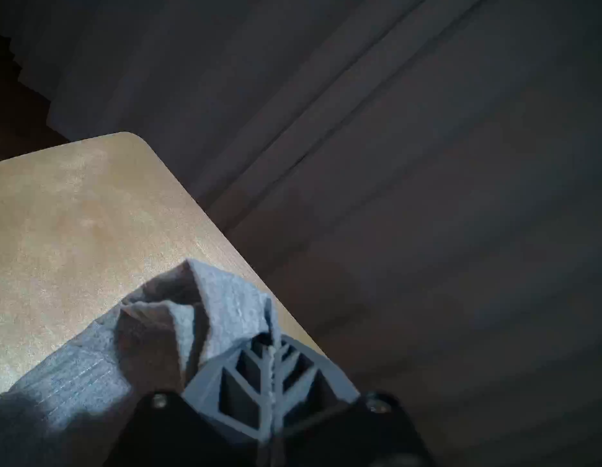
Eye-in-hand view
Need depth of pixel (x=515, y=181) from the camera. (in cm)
Approximately 66.5 centimeters.
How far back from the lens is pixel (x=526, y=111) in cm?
Approximately 60.7 centimeters.
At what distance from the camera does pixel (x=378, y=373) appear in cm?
Approximately 99.3 centimeters.
